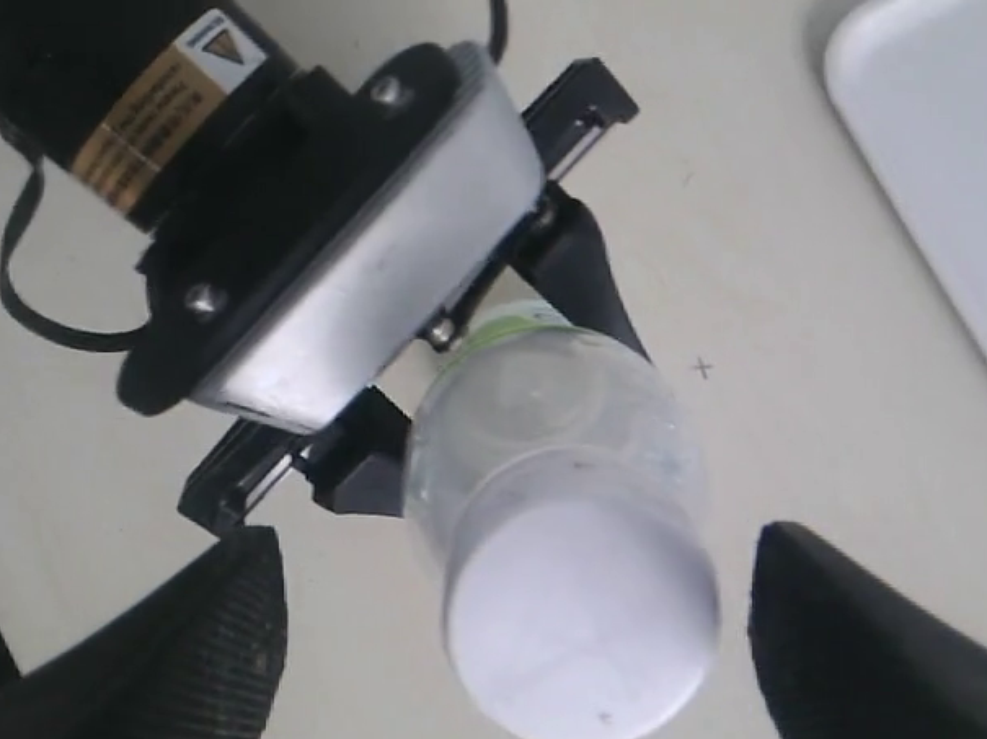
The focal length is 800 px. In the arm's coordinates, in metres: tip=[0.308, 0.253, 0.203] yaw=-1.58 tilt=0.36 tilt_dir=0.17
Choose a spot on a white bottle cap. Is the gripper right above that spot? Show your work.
White bottle cap: at (584, 615)
Where the gripper would land: (522, 586)
Offset right in the picture ≈ 0.009 m
Offset up in the picture ≈ -0.003 m
Picture right, in the arm's axes = (cos(yaw), sin(yaw)) = (cos(-1.58), sin(-1.58)) = (-0.009, -1.000)
Picture up, in the arm's axes = (-sin(yaw), cos(yaw)) = (1.000, -0.009)
Move = offset right · picture right + offset up · picture up = 0.009 · (-0.009, -1.000) + (-0.003) · (1.000, -0.009) = (-0.003, -0.009) m
Target = tip + move = (0.308, 0.253) + (-0.003, -0.009) = (0.305, 0.244) m
Distance to move = √((-0.003)² + (-0.009)²) = 0.009 m
Lined up (within 0.02 m)? 0.009 < 0.02, so yes
